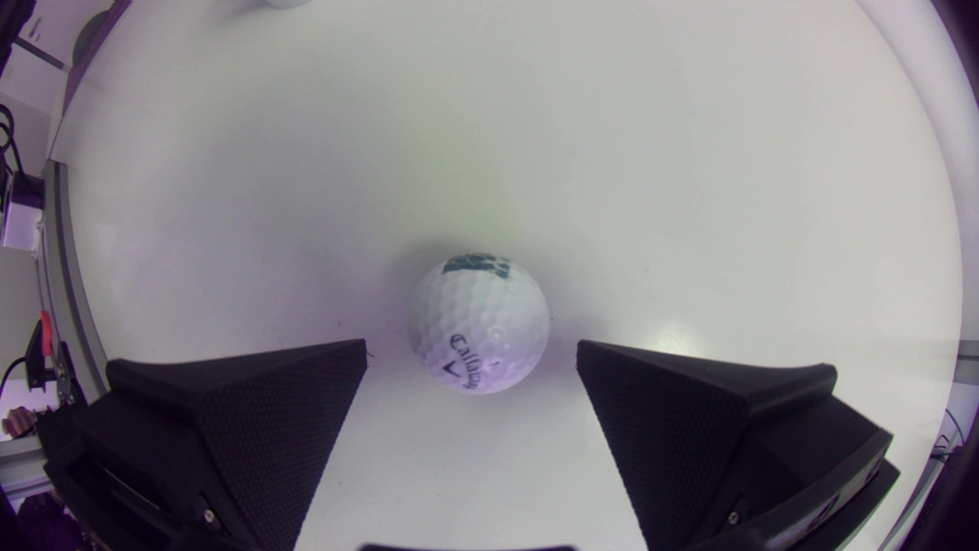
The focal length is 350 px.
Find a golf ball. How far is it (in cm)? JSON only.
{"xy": [479, 322], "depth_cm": 8.8}
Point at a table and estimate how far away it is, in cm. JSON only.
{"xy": [611, 153], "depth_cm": 13.1}
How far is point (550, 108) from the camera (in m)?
0.134
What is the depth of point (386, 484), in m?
0.124
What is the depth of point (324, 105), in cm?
14.2
